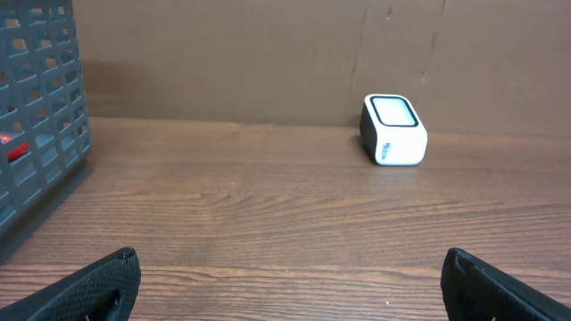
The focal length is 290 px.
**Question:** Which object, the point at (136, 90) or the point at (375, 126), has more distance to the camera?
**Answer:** the point at (136, 90)

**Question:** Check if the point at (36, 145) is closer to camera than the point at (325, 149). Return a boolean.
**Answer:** true

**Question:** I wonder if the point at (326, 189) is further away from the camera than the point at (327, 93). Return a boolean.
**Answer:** false

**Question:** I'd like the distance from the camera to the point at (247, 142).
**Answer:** 54.5 cm

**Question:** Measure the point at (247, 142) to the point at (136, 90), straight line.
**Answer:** 27.0 cm

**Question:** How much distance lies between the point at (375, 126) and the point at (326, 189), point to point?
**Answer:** 14.7 cm

